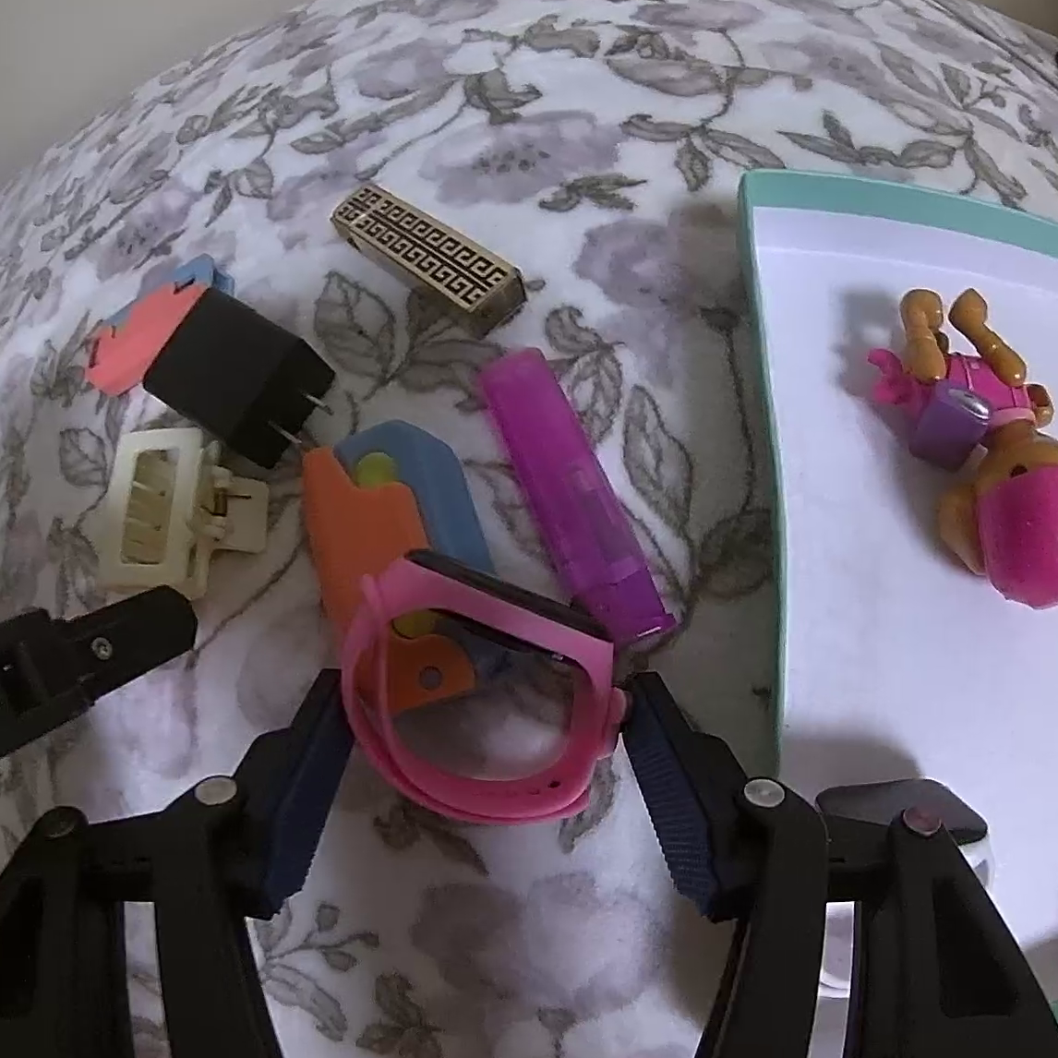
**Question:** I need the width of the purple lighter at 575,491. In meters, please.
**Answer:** around 0.020 m

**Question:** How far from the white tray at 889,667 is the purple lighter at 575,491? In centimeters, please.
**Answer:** around 9.0 cm

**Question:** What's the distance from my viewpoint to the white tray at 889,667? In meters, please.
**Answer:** around 0.108 m

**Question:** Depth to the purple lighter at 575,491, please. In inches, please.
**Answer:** around 5.3 in

